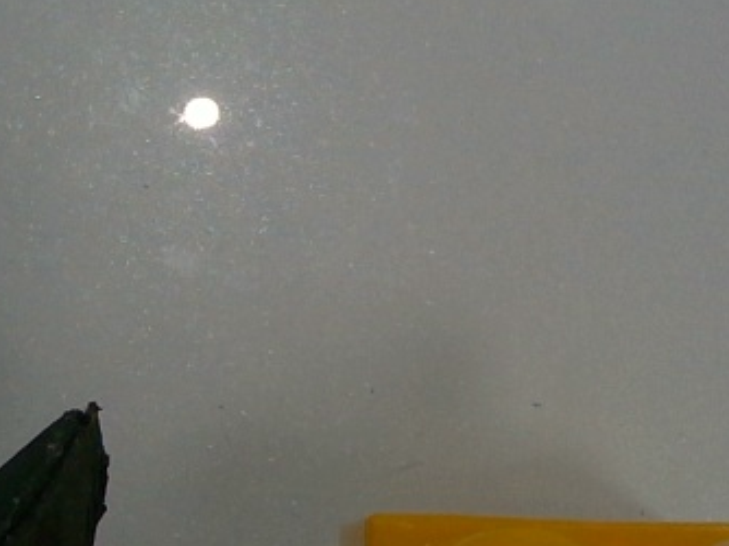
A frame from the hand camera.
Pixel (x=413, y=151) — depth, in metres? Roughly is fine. 0.17m
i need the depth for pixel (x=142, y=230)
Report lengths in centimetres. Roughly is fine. 16cm
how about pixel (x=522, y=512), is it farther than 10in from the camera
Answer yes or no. no
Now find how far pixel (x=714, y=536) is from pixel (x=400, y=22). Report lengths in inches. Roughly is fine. 5in
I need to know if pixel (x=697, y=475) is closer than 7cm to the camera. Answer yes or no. no
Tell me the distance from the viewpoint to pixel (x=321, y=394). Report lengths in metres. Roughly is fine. 0.15m
